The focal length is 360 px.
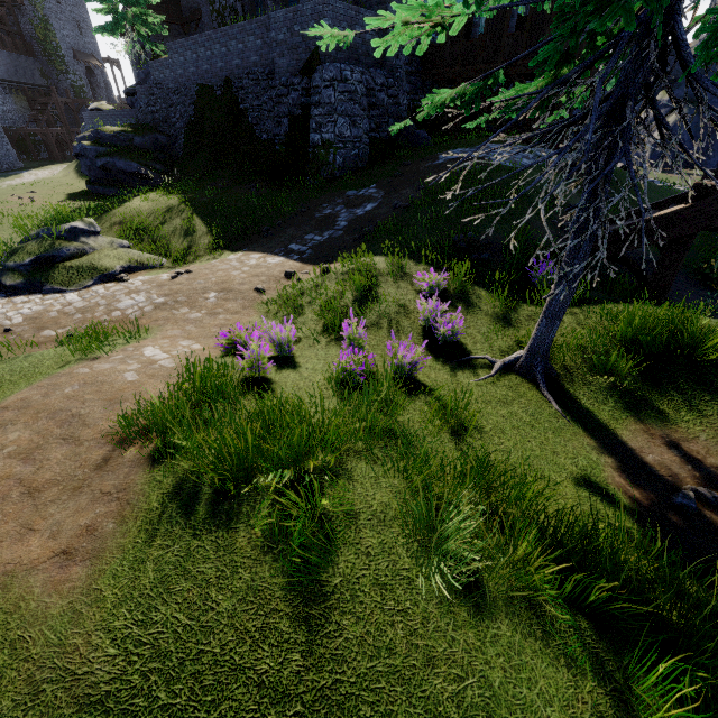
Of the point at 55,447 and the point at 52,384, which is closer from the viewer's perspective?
the point at 55,447

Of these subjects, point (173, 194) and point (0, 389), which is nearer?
point (0, 389)

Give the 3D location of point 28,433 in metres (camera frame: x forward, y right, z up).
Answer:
(4.02, -3.70, -0.84)

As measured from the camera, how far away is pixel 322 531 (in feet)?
9.59

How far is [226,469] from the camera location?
10.7ft

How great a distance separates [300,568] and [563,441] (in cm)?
343

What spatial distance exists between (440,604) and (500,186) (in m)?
11.5

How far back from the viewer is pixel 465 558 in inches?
104

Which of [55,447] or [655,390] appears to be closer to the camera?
[55,447]

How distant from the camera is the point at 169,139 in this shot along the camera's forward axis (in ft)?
78.2

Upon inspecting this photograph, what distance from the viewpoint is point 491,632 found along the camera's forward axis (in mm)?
2461

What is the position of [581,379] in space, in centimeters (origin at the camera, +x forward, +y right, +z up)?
(520, 323, -30)

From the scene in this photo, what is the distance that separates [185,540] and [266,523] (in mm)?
685

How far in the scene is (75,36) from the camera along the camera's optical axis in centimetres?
4703

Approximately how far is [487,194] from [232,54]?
16319mm

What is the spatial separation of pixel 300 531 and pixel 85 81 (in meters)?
70.4

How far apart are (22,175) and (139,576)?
44.8 metres

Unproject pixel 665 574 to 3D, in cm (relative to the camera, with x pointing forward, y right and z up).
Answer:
(280, 239, -168)

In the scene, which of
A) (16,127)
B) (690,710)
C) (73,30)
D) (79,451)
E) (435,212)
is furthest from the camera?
(73,30)

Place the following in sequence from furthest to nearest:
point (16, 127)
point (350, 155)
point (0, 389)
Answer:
point (16, 127) → point (350, 155) → point (0, 389)

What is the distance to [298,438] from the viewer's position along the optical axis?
11.5ft

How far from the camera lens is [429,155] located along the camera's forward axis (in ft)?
47.9

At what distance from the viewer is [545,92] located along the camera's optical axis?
312 cm
